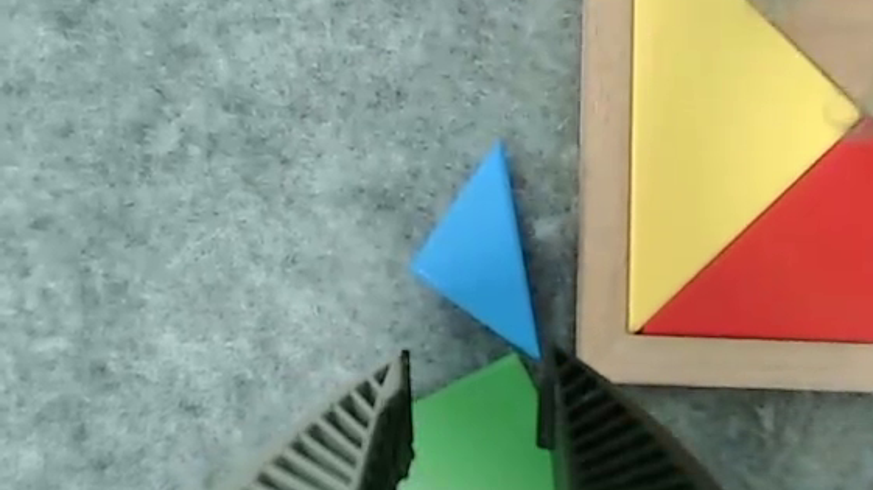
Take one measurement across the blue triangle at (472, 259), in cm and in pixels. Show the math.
Actual size ≈ 2.4 cm
Opposite edges: (414, 270), (523, 250)
Apparent size = √((523 - 414)² + (270 - 250)²) = 111 px
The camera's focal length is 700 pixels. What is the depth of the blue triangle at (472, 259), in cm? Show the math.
Distance = focal length · actual size / apparent size = 700 · 2.4 / 111 = 15.1 cm
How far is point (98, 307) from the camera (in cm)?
16.0
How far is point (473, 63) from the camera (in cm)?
16.4
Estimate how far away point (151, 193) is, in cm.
16.2
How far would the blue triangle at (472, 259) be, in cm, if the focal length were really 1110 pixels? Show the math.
Distance = focal length · actual size / apparent size = 1110 · 2.4 / 111 = 24.0 cm
